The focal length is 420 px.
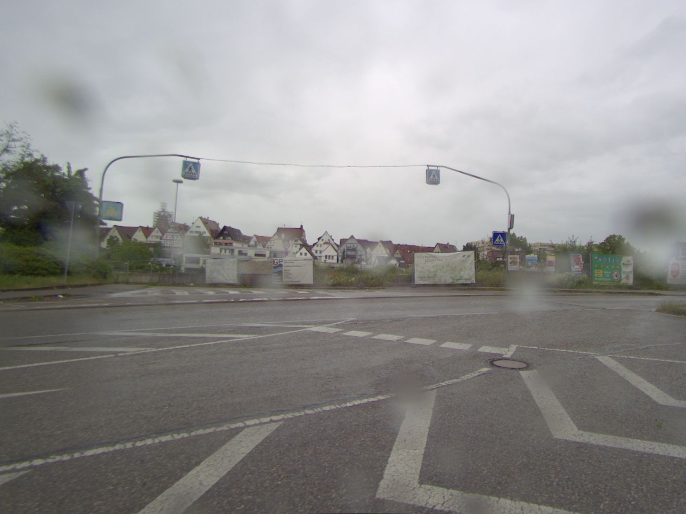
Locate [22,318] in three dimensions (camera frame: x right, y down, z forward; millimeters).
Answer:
(-6683, 1246, 9153)

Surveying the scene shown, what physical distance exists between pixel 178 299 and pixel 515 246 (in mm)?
18283

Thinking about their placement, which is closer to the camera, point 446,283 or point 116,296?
point 116,296

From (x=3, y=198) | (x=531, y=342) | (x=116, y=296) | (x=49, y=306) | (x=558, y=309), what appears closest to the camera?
(x=531, y=342)

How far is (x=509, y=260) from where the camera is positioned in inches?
922

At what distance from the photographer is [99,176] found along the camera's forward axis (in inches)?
764

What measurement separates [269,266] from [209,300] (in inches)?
800

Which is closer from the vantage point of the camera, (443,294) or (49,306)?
(49,306)

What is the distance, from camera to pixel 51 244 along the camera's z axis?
18.2 metres

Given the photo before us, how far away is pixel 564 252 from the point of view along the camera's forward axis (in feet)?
83.7

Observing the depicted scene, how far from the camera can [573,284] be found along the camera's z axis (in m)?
22.6

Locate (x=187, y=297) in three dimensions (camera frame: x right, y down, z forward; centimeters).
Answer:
(-474, 121, 1319)

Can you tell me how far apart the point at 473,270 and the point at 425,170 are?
6419 mm

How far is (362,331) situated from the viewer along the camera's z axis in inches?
321

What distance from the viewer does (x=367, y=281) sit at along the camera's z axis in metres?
26.4

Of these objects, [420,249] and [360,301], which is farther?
[420,249]

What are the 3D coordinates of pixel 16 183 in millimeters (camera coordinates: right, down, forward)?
(-16375, -3576, 22090)

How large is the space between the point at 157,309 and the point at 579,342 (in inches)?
374

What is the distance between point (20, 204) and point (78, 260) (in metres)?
6.72

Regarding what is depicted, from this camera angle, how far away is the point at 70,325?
8.43m

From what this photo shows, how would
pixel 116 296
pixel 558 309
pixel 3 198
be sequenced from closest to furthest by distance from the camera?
1. pixel 558 309
2. pixel 116 296
3. pixel 3 198

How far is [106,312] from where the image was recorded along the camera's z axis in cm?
1028

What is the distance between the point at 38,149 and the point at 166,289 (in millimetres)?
13221
